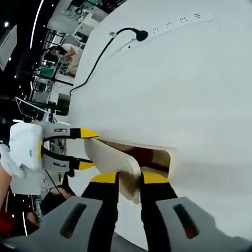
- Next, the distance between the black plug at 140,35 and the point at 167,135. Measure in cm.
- 26.5 centimetres.
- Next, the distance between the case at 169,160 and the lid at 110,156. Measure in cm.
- 9.1 centimetres.
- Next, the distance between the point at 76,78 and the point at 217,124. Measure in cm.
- 70.6 centimetres.
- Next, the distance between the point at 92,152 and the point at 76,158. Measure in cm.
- 3.9 centimetres.
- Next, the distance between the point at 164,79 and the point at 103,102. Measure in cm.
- 19.6 centimetres.
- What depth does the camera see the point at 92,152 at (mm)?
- 236 millimetres.
